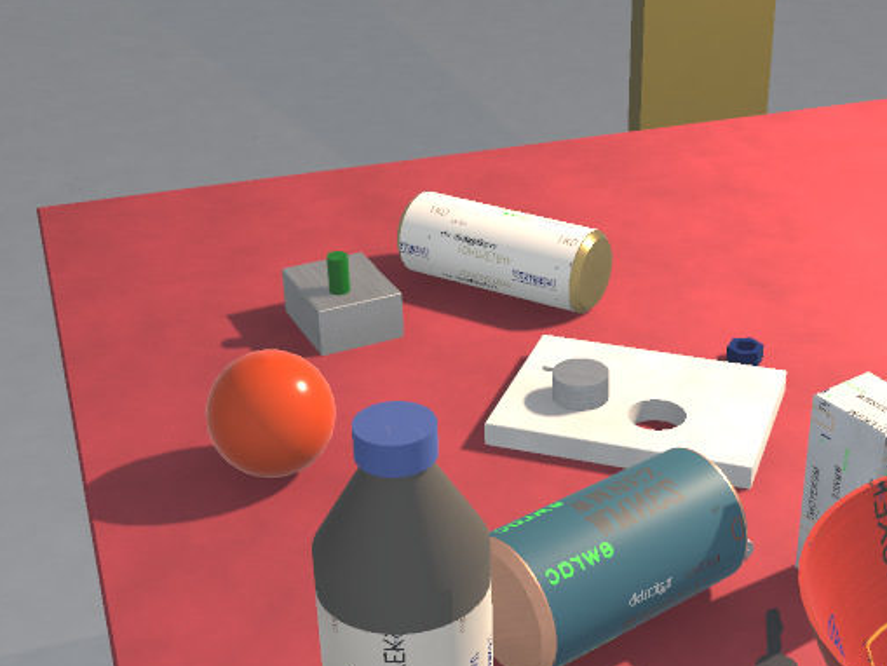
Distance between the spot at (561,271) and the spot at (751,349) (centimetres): 13
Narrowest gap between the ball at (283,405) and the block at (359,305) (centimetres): 9
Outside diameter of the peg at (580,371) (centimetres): 3
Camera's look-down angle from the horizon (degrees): 28
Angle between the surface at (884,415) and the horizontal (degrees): 0
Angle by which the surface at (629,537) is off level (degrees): 39
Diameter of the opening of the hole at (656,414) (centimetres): 3
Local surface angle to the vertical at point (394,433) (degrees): 90
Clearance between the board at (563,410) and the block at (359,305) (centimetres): 9
